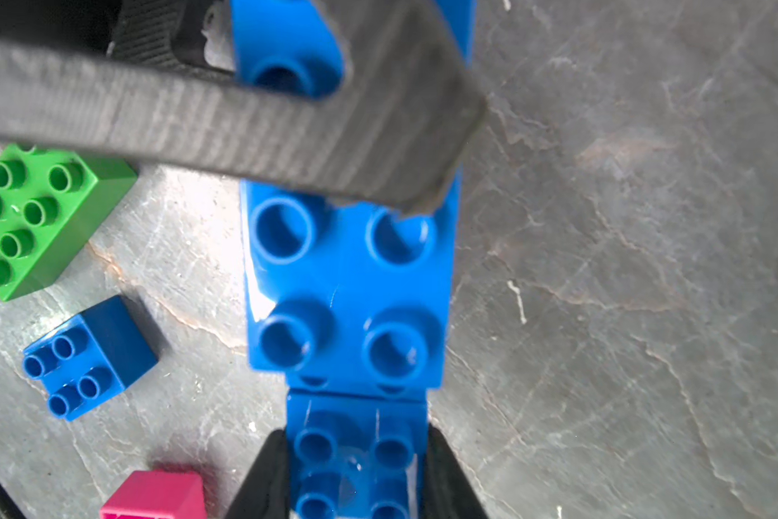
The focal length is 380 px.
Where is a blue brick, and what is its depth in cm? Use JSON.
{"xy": [87, 361], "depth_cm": 14.0}
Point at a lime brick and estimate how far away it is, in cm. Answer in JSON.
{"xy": [46, 196], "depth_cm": 13.0}
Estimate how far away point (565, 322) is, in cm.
13.0
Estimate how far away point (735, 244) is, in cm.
11.8
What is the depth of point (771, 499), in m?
0.130
